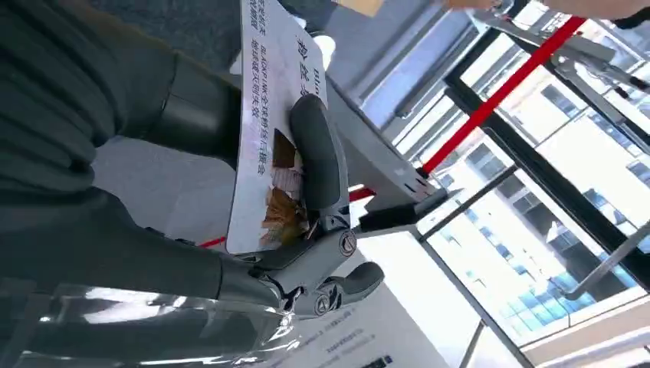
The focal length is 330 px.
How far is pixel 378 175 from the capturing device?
1173 mm

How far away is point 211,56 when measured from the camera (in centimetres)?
136.0

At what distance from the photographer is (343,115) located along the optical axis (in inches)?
53.36

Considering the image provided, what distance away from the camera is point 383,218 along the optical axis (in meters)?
1.122

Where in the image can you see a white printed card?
(269, 92)

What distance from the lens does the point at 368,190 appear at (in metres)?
1.204
